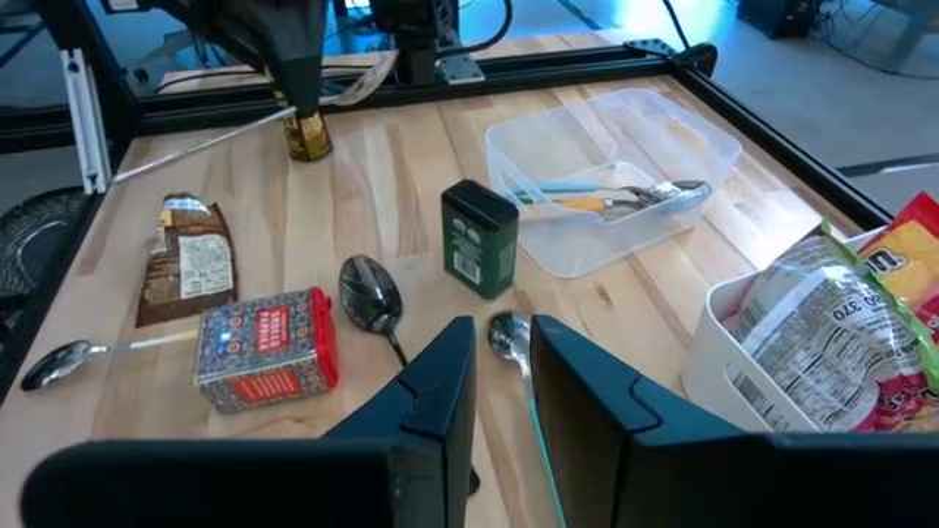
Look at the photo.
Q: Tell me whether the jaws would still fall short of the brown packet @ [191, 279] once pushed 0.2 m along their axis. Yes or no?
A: Yes.
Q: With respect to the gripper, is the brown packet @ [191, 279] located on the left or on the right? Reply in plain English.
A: To grasp the brown packet @ [191, 279], the jaws have to slide left.
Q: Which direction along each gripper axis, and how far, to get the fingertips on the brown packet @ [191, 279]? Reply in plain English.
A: Measured from the fingertips in gripper coordinates, the brown packet @ [191, 279] lies 0.242 m to the left, 0.098 m down and 0.270 m forward.
